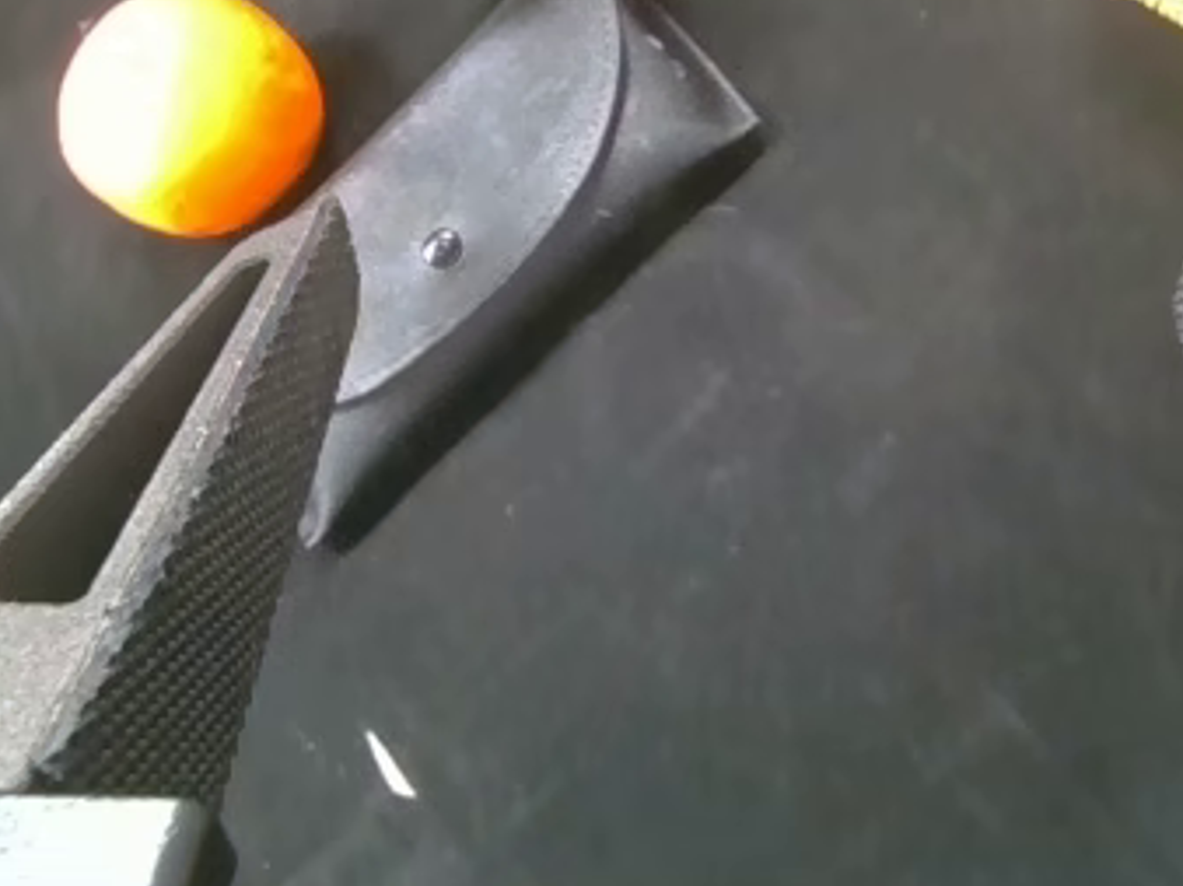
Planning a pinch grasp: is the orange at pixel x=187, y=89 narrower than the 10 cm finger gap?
yes
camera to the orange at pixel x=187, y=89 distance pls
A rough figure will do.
32 cm
